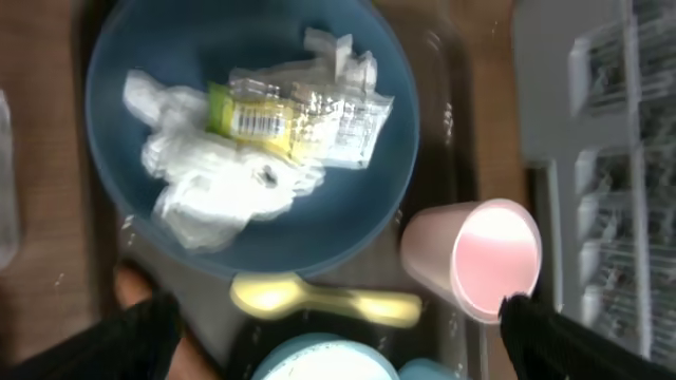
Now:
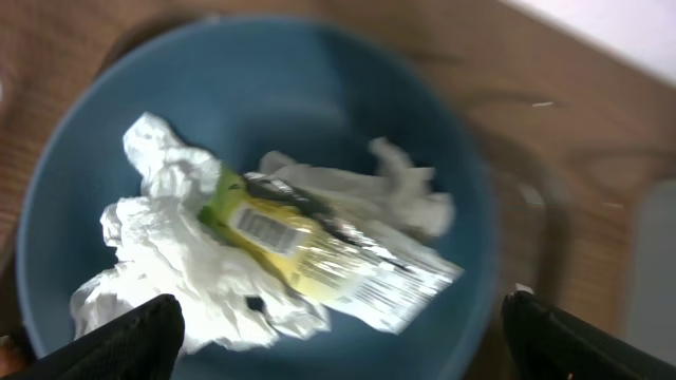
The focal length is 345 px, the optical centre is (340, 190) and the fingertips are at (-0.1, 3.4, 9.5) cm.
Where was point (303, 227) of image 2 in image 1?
[282, 109]
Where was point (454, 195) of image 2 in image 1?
[371, 50]
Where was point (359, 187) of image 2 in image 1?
[308, 67]
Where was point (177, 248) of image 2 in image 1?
[206, 157]
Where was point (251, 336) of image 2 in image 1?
[275, 205]
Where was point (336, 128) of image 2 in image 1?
[272, 31]
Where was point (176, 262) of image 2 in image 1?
[210, 167]
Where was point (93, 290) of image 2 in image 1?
[163, 208]
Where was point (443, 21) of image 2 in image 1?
out of view
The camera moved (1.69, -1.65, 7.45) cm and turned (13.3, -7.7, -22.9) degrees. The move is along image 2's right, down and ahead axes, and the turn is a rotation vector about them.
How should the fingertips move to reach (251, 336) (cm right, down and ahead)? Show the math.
Same point in image 1: (275, 205)
Lens distortion: small
With the camera's turn undone = (275, 205) rotated by (-13.3, 7.7, 22.9) degrees = (303, 266)
Shift in y = 266 - 336 = -70 px
Pixels from centre = 266 - 190 = 76 px
Depth = (focal length * move down - pixels from centre * move ahead) / shift = (345 * (-1.65) - 76 * 7.45) / (-70) = (-569.25 - 566.2) / (-70) = -1135.45 / (-70) = 16.2 cm
Right of the camera = (x - centre x) * depth / focal length = (251 - 340) * 16.2 / 345 = -4.2 cm
Down from the camera = (y - centre y) * depth / focal length = (336 - 190) * 16.2 / 345 = 6.9 cm
Offset = (right, down, depth) - fingertips = (-4.2, 6.9, 16.2) - (-0.1, 3.4, 9.5) = (-4.1, 3.5, 6.7) cm
Would the fingertips close on that exact spot? no
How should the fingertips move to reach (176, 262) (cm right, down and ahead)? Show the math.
Same point in image 1: (210, 167)
Lens distortion: small
With the camera's turn undone = (210, 167) rotated by (-13.3, 7.7, 22.9) degrees = (263, 207)
Shift in x = 263 - 176 = 87 px
Pixels from centre = 263 - 340 = -77 px
Depth = (focal length * move right - pixels from centre * move ahead) / shift = (345 * 1.69 - (-77) * 7.45) / 87 = (583.05 - (-573.65)) / 87 = 1156.7 / 87 = 13.3 cm
Right of the camera = (x - centre x) * depth / focal length = (176 - 340) * 13.3 / 345 = -6.3 cm
Down from the camera = (y - centre y) * depth / focal length = (262 - 190) * 13.3 / 345 = 2.8 cm
Offset = (right, down, depth) - fingertips = (-6.3, 2.8, 13.3) - (-0.1, 3.4, 9.5) = (-6.2, -0.6, 3.8) cm
Would the fingertips close on that exact spot? no
